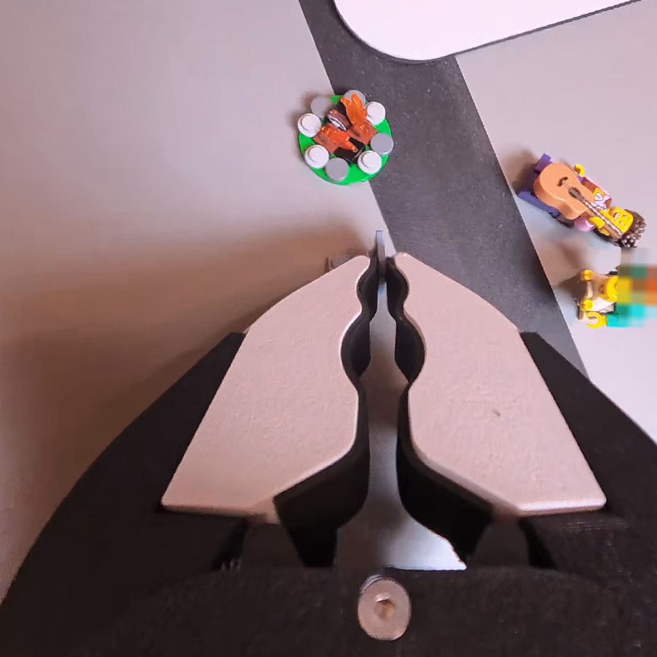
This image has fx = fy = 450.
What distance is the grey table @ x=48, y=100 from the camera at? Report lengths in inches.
The camera is 6.3 in from the grey table @ x=48, y=100.

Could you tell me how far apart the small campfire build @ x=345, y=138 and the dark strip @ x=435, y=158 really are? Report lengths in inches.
1.4 in

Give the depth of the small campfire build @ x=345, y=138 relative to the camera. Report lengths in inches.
The small campfire build @ x=345, y=138 sits about 5.7 in away.

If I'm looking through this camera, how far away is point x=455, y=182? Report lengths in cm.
Around 15.6 cm.

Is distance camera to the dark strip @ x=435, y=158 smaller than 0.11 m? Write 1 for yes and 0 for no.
0

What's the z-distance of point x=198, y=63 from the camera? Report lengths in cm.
It's roughly 16.0 cm from the lens.

